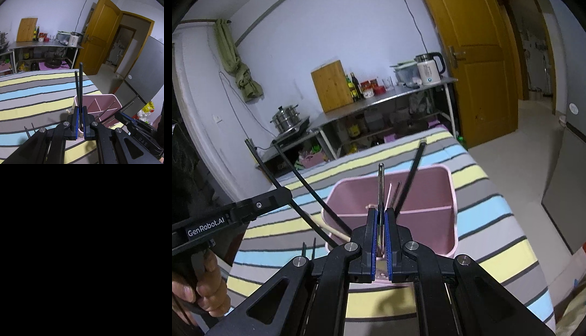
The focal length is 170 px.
1. how far the pink divided utensil holder located at (429, 188) from the spot at pixel (356, 54)
(in cm)
152.5 cm
2. Say which is nearer to the lens: the spot at pixel (511, 211) or the spot at pixel (384, 108).
the spot at pixel (511, 211)
3. Figure out whether the pink divided utensil holder located at (429, 188) or the spot at pixel (241, 154) is nearer the camera.
the pink divided utensil holder located at (429, 188)
4. Say whether the spot at pixel (356, 54) is located less than 60 cm from the camera that shot this. Return a boolean.
false
5. Give the 3D distance separating the spot at pixel (241, 154) and the spot at pixel (289, 55). (in cm)
102.6 cm
6. What's the depth to the spot at pixel (289, 55) (cm)?
117.0 cm
7. So how far away from us is the spot at pixel (424, 109) in this picture (cm)?
143.9 cm
8. Depth of the spot at pixel (302, 203) from the viewer (cm)?
46.1 cm
